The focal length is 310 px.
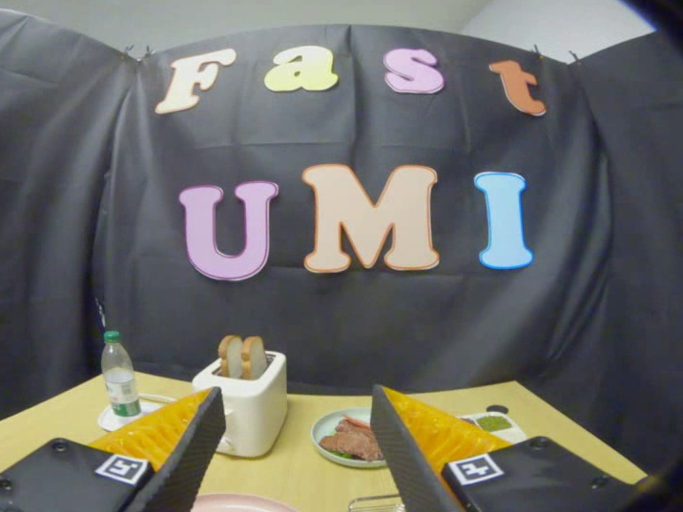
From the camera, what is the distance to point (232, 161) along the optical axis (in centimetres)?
77.9

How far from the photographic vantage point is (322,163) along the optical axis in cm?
77.3

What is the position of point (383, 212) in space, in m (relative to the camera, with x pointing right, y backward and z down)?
(0.107, -0.772, -0.126)

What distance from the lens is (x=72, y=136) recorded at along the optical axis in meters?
0.631

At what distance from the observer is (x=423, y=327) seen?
77.7cm

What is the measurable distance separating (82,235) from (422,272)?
39.52 inches

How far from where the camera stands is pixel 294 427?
53.5 cm

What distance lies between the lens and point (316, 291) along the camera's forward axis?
0.782m

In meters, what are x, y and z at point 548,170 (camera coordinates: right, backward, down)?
(0.615, -0.735, -0.292)

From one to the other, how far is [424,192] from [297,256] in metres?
0.375

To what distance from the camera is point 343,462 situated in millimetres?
394

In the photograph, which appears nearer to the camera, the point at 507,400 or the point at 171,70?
the point at 507,400

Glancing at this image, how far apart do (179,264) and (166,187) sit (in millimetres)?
266

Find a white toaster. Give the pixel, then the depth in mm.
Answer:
[247, 409], 400 mm

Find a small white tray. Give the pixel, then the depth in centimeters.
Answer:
(495, 423), 48.9 centimeters

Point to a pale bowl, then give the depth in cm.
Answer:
(343, 439), 45.7 cm

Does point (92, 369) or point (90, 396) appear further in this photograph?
point (92, 369)

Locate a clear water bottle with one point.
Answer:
(120, 375)

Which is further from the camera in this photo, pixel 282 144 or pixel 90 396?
pixel 282 144

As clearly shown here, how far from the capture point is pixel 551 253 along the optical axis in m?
0.737

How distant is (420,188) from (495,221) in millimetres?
224

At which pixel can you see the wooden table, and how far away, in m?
[302,472], 0.384 m
